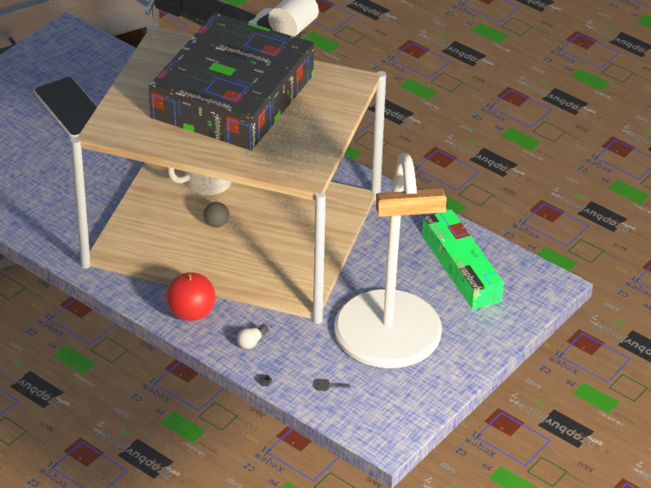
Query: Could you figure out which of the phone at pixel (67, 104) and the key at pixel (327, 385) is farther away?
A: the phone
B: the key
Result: A: the phone
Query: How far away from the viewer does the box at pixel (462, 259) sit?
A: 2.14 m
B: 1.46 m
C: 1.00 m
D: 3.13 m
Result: D: 3.13 m
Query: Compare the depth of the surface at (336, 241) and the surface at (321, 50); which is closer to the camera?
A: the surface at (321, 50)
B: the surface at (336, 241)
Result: B: the surface at (336, 241)
